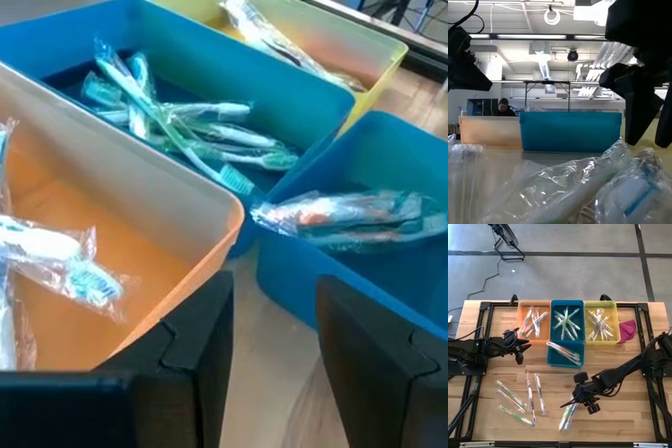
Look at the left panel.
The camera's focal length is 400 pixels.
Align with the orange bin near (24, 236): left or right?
left
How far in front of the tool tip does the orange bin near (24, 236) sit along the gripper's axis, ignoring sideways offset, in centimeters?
10.2
